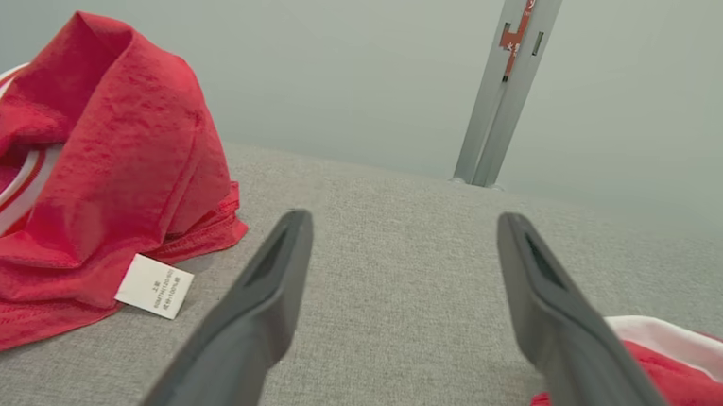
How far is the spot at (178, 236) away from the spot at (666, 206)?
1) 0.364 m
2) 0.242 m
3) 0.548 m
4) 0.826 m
4
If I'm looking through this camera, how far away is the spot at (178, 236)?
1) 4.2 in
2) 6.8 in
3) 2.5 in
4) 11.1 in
4
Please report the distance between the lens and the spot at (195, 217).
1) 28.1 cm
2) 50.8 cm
1
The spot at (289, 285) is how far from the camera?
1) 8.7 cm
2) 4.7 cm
1
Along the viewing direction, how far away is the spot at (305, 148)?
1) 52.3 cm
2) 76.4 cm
2
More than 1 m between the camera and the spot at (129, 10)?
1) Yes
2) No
2
